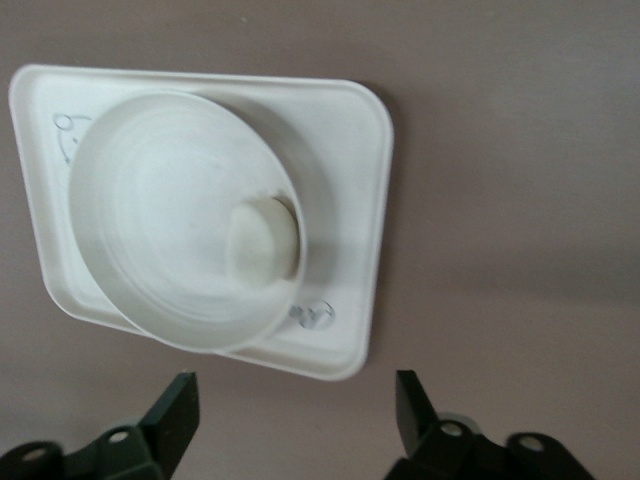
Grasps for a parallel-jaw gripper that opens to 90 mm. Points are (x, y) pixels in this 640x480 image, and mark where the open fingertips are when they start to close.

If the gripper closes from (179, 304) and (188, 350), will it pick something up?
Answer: Yes

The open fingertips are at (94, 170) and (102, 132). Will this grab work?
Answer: No

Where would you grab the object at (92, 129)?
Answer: [[120, 92], [142, 134]]

